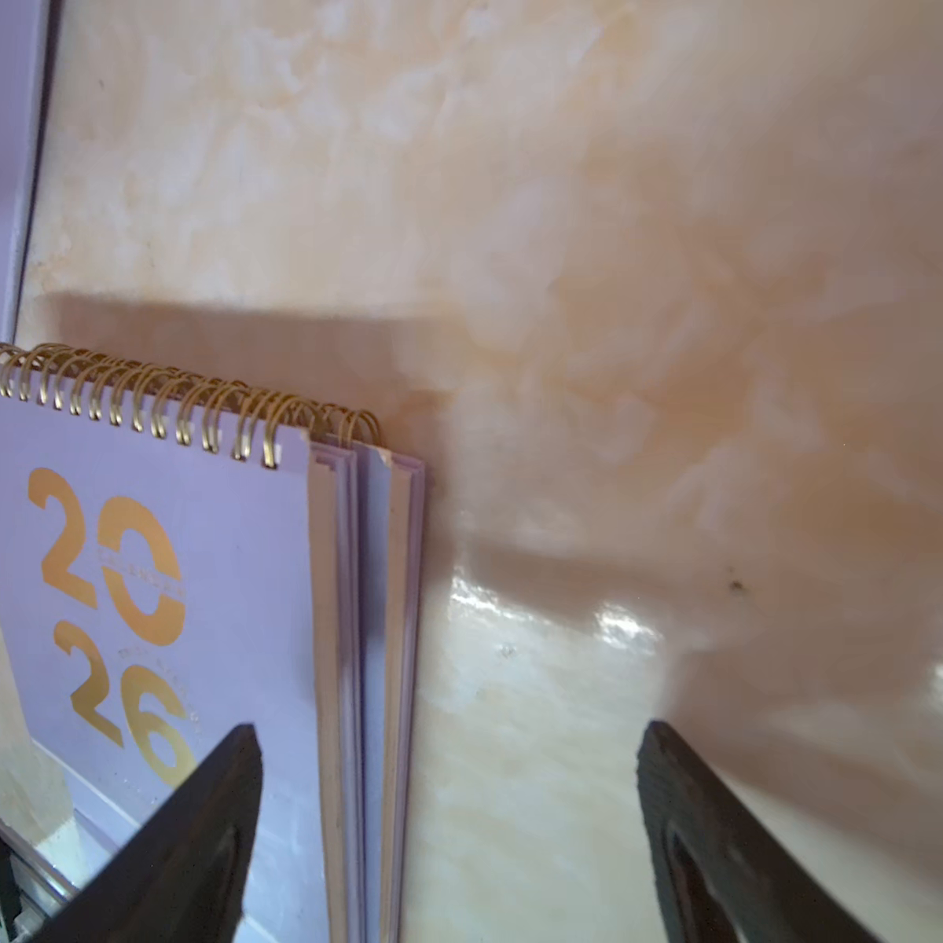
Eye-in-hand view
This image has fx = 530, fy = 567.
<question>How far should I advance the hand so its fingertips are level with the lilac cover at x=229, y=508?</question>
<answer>Around 1.1 inches forward.</answer>
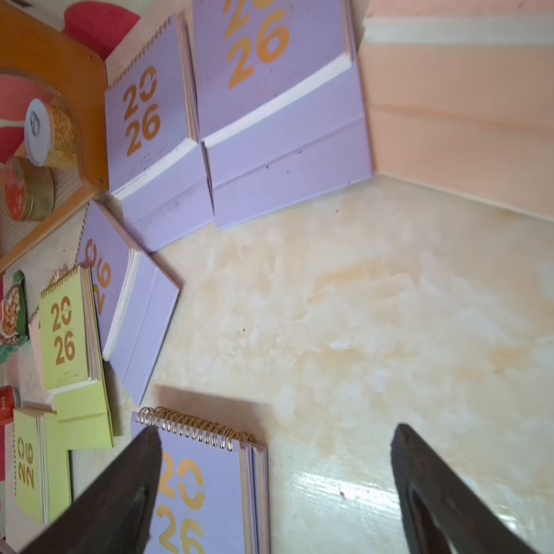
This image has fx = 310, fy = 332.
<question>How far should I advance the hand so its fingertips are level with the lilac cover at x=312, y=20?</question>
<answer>Around 8.4 inches forward.</answer>
